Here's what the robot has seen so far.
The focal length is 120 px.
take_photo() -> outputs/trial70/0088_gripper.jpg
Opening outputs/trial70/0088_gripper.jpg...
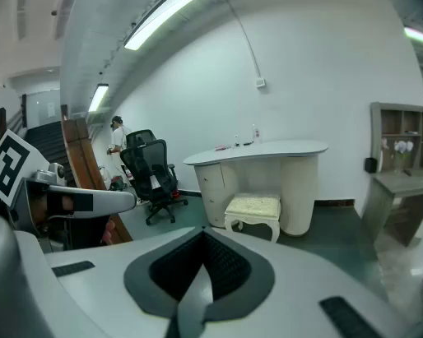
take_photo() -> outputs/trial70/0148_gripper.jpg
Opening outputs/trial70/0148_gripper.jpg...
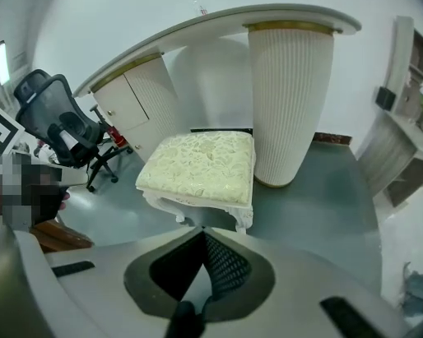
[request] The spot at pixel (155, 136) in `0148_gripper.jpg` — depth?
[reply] Roughly 52.8 cm
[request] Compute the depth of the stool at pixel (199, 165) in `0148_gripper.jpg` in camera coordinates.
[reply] Roughly 34.3 cm
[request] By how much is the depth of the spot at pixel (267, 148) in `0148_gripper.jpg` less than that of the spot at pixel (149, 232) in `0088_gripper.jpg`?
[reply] 82.9 cm
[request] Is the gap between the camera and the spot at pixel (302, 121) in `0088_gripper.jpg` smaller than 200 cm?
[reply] Yes
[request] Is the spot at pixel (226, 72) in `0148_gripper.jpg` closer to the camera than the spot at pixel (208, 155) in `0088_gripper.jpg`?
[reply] Yes
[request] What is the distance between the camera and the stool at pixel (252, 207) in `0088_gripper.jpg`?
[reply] Roughly 79.7 cm
